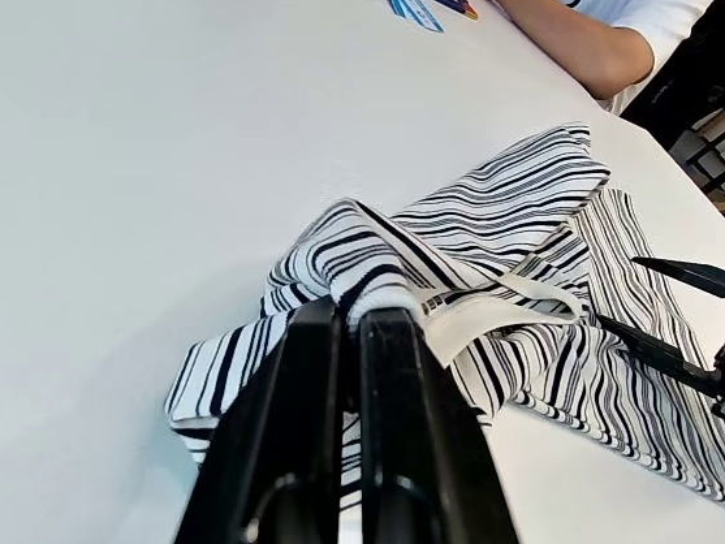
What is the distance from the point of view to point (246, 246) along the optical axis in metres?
0.195

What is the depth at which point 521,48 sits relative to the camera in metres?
0.650

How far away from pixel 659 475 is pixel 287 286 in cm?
26.2

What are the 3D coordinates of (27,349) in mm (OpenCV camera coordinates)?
(-112, 26, 132)

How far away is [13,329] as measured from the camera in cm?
13.3

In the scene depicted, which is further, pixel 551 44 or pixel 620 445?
pixel 551 44

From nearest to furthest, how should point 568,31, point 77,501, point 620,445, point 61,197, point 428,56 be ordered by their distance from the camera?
point 77,501
point 61,197
point 620,445
point 428,56
point 568,31

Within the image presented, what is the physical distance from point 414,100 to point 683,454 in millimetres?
343

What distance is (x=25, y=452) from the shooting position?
0.118 m

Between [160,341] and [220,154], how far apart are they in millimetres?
116

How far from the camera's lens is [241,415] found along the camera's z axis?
6.1 cm

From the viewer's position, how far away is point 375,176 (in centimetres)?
27.2

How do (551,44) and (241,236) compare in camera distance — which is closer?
(241,236)

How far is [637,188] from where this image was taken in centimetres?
51.6

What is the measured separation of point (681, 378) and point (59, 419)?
34.0cm

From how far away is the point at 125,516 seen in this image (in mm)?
120

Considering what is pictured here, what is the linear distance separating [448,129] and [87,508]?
35.9cm

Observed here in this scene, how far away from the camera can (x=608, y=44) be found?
66.1 centimetres

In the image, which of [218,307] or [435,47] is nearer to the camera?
[218,307]

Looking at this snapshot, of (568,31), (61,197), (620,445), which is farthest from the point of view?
(568,31)

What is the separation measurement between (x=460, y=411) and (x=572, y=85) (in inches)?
30.30

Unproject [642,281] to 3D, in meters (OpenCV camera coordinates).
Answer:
(0.252, 0.009, 0.353)

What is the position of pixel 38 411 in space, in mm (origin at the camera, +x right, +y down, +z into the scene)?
(-103, 45, 124)
